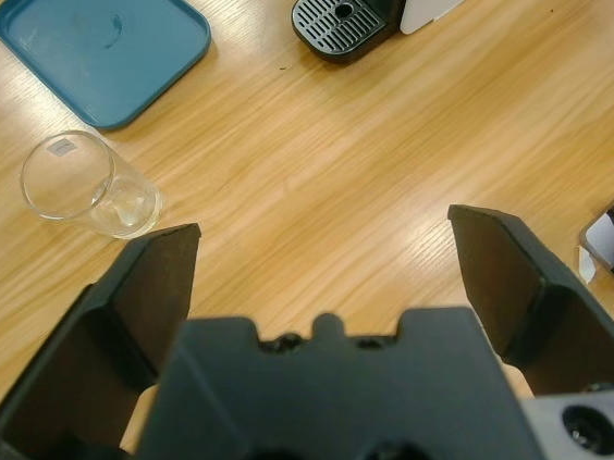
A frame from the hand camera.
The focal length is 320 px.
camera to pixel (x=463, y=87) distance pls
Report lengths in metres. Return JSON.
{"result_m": 0.347}
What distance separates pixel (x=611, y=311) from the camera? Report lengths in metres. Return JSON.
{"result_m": 0.283}
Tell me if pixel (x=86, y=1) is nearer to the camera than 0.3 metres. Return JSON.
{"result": false}
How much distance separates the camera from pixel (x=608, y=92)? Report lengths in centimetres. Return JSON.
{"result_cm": 33.6}
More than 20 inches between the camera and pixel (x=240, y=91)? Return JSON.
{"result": false}
